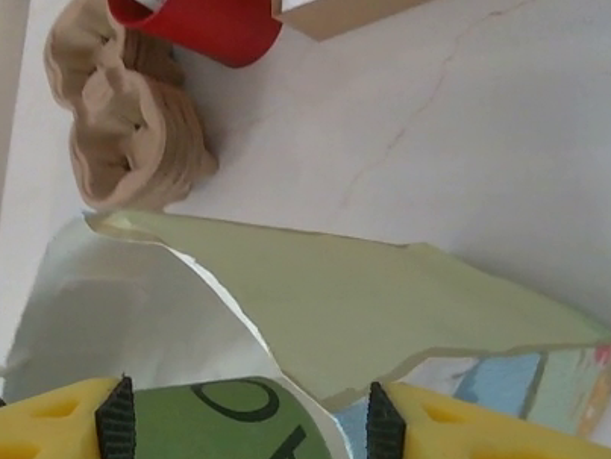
Operator: How far off is the spot at (593, 276) from whoever took this picture?
Robot: I'd estimate 340mm.
Operator: Has the spot at (49, 140) got more than 490mm of space between it and the camera?
Robot: yes
Operator: Work out how far the spot at (575, 147) is from the camera's viewpoint.
Robot: About 351mm from the camera.
Operator: Out of the spot at (554, 185) and the spot at (11, 234), which one is the farther away?
Robot: The spot at (11, 234), it's more distant.
Operator: Let me check the distance from the spot at (593, 276) to the spot at (554, 185).
Robot: Looks like 55mm.
